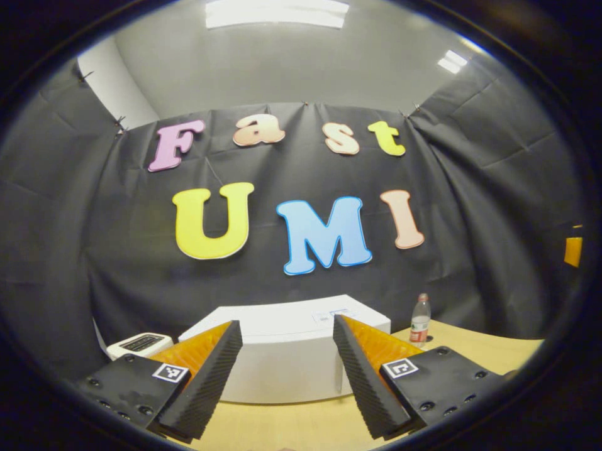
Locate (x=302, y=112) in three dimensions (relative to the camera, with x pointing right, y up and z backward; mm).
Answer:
(25, 756, -1018)

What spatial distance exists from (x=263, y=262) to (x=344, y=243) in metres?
0.33

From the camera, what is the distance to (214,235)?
71.4 cm

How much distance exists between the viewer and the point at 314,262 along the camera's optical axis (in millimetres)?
760

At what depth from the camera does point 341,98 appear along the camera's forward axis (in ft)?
5.99

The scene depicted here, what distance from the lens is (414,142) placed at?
1104 millimetres

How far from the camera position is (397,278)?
0.77m

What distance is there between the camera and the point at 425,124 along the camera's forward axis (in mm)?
1071

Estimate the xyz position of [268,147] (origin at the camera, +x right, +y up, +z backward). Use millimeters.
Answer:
(-147, 429, -893)

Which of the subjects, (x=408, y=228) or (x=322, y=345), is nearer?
(x=322, y=345)

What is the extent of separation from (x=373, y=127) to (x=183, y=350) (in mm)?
1382

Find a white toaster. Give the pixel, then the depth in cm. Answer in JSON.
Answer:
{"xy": [139, 344], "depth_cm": 33.8}

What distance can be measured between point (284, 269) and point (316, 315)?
0.31 metres

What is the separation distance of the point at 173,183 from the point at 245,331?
0.77m

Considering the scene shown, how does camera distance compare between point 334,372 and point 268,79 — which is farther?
point 268,79

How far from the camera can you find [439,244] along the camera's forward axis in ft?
2.76

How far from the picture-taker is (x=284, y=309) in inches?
20.83

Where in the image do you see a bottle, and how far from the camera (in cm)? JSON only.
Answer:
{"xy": [419, 320], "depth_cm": 50.3}

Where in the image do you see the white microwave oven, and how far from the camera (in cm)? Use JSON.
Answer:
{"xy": [283, 360], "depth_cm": 30.8}

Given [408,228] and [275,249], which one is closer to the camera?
[275,249]
